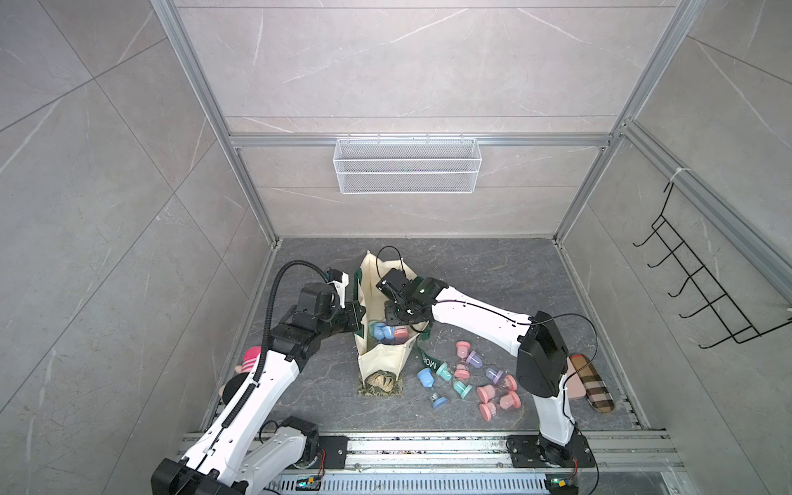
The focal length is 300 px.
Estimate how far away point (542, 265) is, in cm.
115.5
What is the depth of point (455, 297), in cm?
59.4
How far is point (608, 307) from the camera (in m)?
1.000
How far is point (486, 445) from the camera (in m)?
0.767
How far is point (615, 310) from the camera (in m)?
0.972
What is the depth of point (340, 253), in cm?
118.4
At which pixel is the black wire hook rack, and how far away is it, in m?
(661, 227), 0.778 m
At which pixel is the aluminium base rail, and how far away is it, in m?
(518, 456), 0.741 m
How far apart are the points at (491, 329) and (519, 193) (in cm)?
74.2
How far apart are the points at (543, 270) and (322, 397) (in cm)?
88.7
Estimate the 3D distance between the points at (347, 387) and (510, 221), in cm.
86.4
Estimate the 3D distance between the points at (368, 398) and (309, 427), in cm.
20.4
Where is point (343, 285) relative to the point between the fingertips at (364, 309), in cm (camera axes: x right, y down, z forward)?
-4.0, -6.9, -7.7
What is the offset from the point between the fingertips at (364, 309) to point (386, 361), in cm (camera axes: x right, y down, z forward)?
5.8, 13.0, -1.9
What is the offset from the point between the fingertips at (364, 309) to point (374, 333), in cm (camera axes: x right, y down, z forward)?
1.3, 9.0, 11.9
